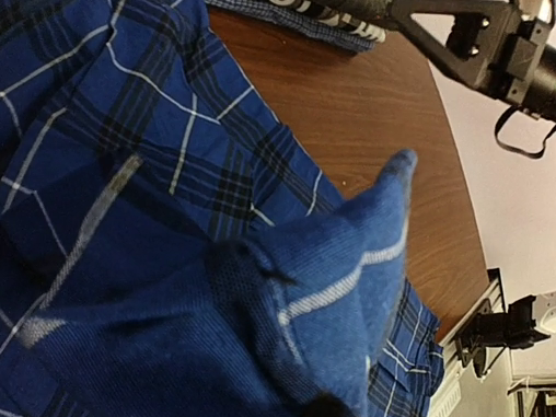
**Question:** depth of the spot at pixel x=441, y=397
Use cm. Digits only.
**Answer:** 48.7

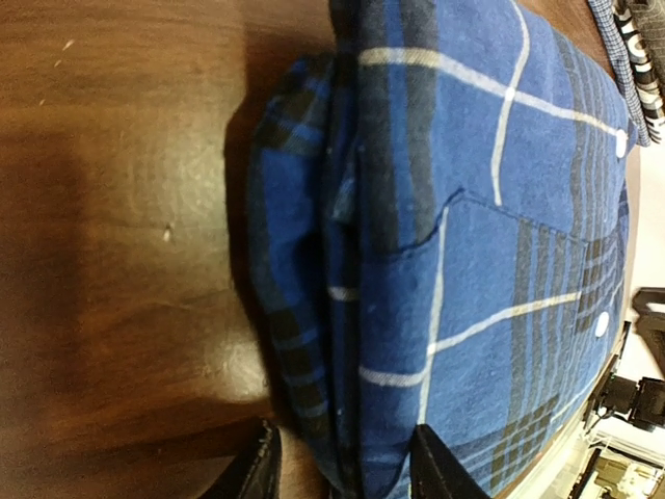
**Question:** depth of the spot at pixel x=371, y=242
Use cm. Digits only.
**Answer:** 6.4

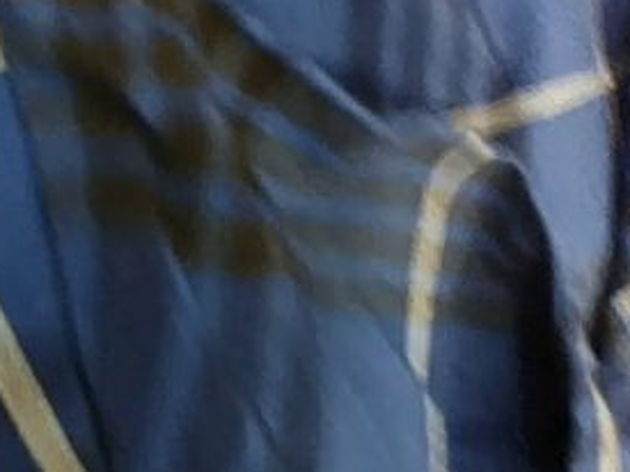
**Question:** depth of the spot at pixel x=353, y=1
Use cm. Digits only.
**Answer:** 13.1

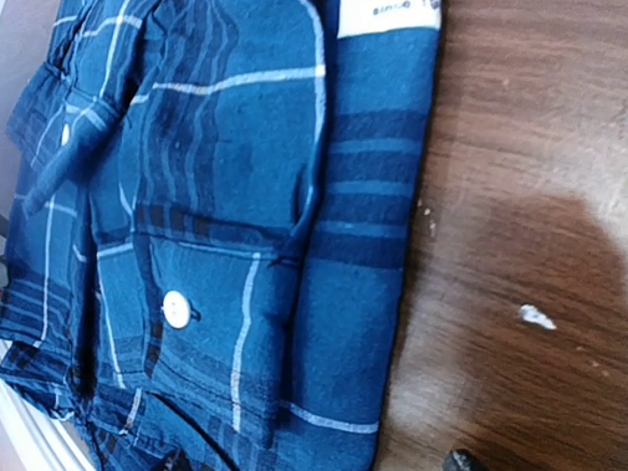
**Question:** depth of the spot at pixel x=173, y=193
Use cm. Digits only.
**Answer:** 12.9

